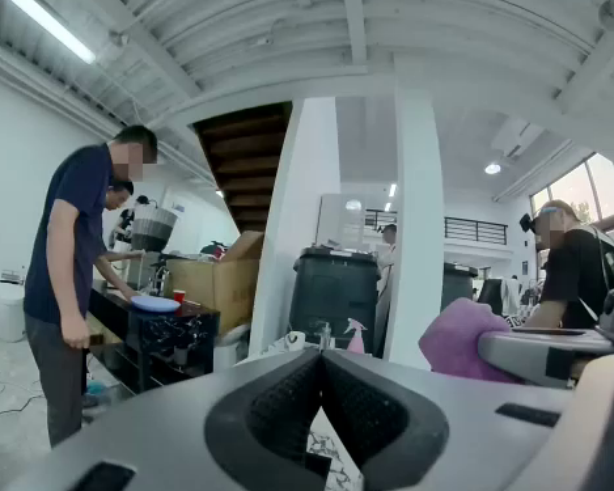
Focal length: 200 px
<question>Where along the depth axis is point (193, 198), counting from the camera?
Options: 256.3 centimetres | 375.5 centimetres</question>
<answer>375.5 centimetres</answer>
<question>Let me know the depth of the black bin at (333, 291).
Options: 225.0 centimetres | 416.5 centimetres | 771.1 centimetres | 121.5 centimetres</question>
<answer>121.5 centimetres</answer>
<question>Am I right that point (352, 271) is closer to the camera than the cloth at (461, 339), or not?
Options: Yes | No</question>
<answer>No</answer>
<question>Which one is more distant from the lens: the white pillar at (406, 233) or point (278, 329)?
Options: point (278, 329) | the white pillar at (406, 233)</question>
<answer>point (278, 329)</answer>
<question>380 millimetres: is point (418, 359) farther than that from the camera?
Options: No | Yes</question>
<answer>Yes</answer>
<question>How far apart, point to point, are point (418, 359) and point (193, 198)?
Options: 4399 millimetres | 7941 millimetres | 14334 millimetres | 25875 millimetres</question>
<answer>4399 millimetres</answer>
